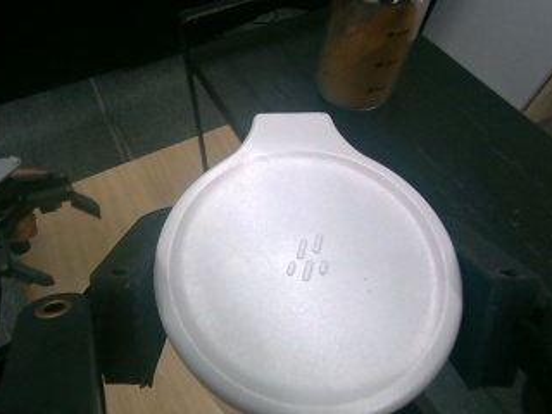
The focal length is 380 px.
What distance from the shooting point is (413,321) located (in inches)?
2.90

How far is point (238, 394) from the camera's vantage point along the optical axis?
6.6 centimetres

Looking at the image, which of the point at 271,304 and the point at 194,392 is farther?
the point at 194,392

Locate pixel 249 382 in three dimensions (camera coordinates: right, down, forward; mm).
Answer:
(-5, 32, 67)

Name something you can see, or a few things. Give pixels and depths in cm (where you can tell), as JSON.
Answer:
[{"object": "brown jar", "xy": [368, 52]}, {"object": "white lid", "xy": [309, 266], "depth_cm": 7.9}]

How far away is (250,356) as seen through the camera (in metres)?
0.070

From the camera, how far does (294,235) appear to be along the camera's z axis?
0.083 m

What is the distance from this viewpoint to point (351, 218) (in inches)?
3.38

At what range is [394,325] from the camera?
7.3 centimetres

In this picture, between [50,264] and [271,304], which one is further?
[50,264]

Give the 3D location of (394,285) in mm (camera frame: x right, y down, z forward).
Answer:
(24, 16, 78)

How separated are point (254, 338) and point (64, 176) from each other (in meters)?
0.563

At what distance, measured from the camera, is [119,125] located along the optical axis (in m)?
1.628

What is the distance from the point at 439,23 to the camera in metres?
1.450

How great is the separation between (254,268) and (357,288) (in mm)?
22

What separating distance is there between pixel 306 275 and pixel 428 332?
0.026 m

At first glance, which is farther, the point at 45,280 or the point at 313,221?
the point at 45,280
